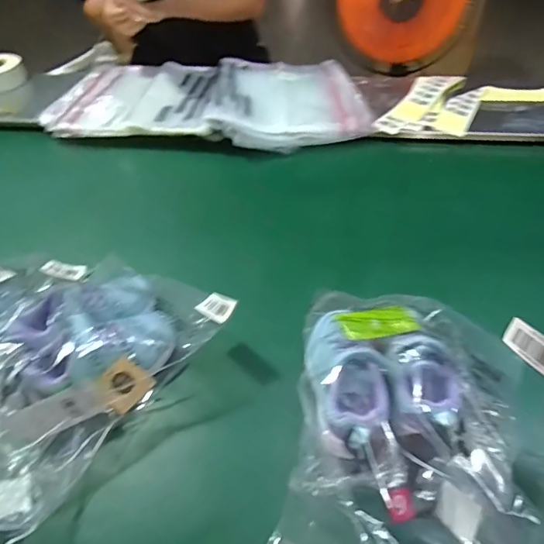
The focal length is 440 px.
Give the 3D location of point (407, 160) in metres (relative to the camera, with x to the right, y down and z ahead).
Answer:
(0.248, -0.205, 0.799)

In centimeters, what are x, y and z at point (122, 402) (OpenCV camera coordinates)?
(-15.1, 13.2, 44.1)

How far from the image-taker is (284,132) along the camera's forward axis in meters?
0.784

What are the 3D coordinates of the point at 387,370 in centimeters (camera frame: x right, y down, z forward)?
(10.7, 9.1, 40.2)

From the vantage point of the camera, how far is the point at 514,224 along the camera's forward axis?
0.837m

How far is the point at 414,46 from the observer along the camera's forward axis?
1.006 m

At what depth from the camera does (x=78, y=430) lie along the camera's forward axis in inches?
16.77

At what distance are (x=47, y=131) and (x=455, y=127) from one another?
0.758 m

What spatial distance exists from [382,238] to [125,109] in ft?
1.816

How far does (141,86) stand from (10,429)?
73.6 centimetres

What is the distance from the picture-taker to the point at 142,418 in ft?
1.453

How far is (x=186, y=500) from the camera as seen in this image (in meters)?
0.396

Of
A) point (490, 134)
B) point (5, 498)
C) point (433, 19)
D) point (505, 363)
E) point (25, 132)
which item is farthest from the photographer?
point (433, 19)

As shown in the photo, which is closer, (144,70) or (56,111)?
(56,111)

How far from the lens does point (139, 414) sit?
444mm

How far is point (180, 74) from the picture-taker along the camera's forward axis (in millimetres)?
960

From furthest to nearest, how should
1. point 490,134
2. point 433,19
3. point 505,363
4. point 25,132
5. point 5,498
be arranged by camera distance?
point 433,19, point 25,132, point 490,134, point 505,363, point 5,498

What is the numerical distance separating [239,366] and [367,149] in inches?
19.69

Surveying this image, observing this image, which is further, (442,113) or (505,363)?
(442,113)

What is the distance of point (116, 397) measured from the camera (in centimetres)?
43.7

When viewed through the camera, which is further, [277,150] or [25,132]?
[25,132]

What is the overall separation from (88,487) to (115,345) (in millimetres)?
131

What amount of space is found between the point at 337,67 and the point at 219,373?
766 mm
